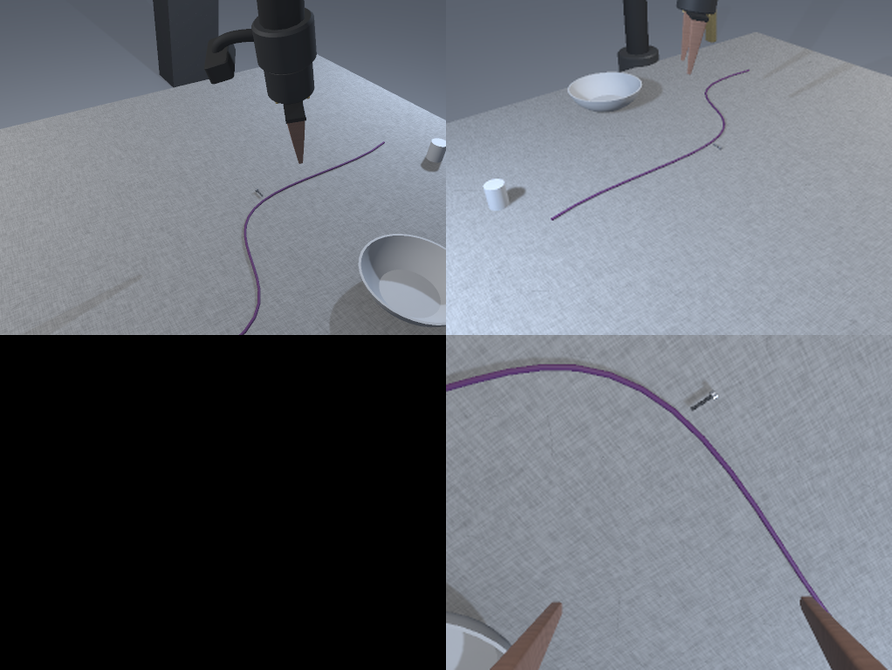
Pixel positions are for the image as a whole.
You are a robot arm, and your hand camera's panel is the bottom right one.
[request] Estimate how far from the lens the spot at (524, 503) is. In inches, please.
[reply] 9.8 in
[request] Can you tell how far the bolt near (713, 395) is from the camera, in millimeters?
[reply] 227 mm
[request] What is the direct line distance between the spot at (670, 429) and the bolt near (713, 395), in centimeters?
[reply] 3.3 cm
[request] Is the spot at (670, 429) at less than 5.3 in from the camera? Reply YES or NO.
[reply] NO
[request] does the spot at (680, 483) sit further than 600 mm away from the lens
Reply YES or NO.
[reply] NO
